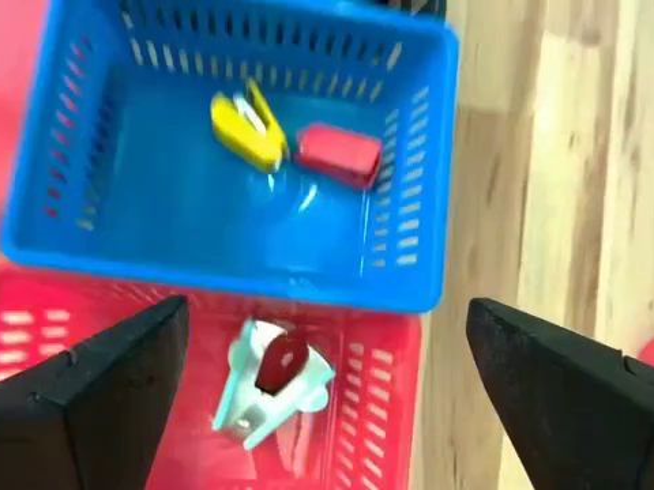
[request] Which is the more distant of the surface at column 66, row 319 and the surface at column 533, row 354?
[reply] the surface at column 66, row 319
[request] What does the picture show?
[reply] A robot gripper is above a blue basket with a yellow object and a red object in it, next to a red basket with a pale teal and dark red item, on a wooden surface.
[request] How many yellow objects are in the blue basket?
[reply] There is one yellow object in the blue basket.
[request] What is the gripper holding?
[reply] The gripper is open and isn't holding anything.
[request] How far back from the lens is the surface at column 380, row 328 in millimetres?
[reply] approximately 186 mm
